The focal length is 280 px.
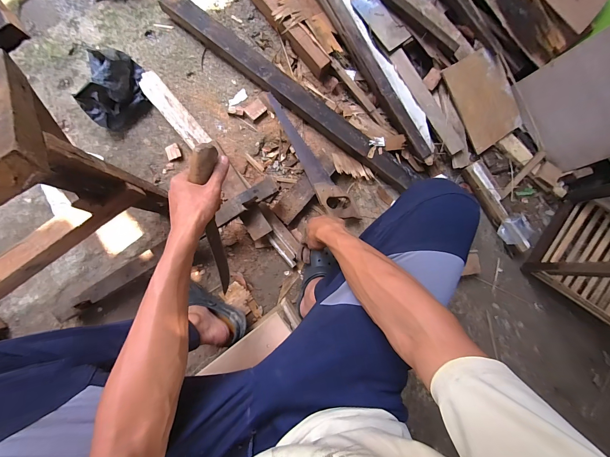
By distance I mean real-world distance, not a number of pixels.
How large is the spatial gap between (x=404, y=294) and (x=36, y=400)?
0.434 metres

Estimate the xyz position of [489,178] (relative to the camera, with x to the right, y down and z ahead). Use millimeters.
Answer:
(555, -150, 833)

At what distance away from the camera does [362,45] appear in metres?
0.760

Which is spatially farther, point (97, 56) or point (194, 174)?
point (97, 56)

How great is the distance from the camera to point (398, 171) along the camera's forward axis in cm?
79.8

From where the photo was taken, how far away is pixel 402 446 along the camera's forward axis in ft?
0.958

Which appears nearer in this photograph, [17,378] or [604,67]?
[17,378]

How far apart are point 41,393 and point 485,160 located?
110.6 cm

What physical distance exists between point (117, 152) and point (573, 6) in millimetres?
1257

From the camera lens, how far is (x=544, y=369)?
2.891 feet

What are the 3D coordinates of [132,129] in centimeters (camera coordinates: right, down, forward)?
(-48.0, -27.6, 77.0)

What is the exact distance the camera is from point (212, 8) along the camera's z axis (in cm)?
83.5

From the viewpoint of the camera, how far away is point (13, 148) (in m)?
0.270

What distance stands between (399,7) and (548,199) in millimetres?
738

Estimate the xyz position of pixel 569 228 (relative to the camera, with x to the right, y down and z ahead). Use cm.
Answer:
(80.3, -0.1, 84.3)

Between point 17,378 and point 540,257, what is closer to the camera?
point 17,378

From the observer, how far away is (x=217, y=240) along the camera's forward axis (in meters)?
0.529

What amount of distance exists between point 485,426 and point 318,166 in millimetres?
662

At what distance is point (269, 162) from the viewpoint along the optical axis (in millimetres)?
826

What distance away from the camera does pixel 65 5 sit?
800 millimetres

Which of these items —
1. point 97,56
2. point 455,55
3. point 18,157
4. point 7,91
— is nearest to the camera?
point 18,157

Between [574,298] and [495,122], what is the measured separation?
1.869ft

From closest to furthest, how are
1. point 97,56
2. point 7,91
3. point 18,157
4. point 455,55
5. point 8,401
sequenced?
point 18,157 → point 8,401 → point 7,91 → point 97,56 → point 455,55
